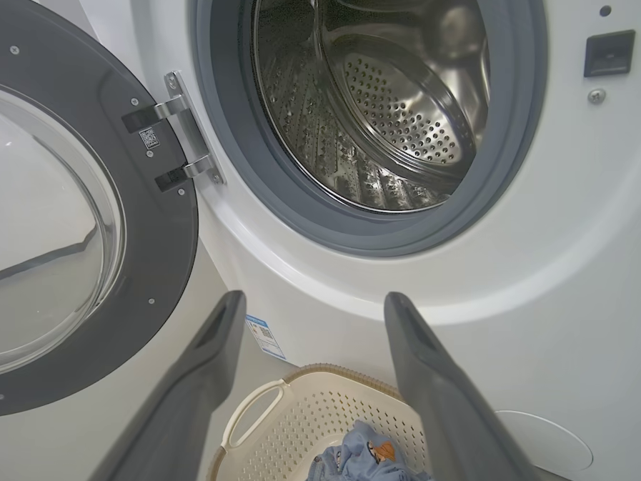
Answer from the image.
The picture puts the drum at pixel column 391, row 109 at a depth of 0.67 m.
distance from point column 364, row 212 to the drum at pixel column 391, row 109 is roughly 0.33 m
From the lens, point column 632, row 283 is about 0.24 m away.
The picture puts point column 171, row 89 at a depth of 0.43 m.
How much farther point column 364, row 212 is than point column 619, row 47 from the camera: 0.23 m.
